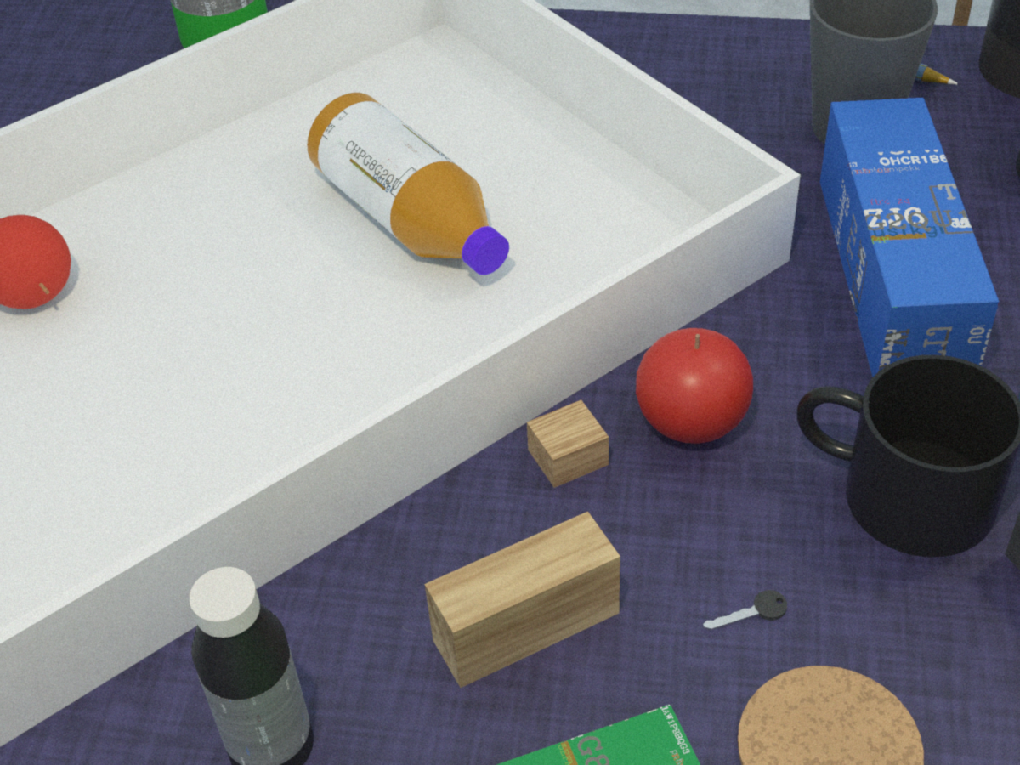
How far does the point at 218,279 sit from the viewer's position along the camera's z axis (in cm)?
101.0

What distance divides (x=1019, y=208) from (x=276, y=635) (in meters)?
0.629

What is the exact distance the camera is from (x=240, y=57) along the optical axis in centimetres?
110.5

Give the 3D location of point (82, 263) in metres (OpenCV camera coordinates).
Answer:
(-0.301, -0.084, 1.028)

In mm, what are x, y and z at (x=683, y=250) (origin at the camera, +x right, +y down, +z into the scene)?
(109, -83, 912)

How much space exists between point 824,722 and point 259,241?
0.522 metres

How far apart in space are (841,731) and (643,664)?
0.109 metres

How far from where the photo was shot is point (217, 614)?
65.8 cm

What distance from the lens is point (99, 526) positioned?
34.06 inches

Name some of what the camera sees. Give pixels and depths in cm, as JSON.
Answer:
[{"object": "cup", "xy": [865, 59], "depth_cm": 100.7}]

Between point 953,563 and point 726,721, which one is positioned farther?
point 953,563

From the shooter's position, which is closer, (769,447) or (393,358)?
(769,447)

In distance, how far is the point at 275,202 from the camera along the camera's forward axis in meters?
1.065

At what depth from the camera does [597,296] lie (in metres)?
0.881

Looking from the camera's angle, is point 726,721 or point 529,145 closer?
point 726,721

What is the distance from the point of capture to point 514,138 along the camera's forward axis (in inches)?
43.50

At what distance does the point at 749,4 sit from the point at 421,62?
6.224 feet

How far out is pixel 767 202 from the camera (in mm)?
941
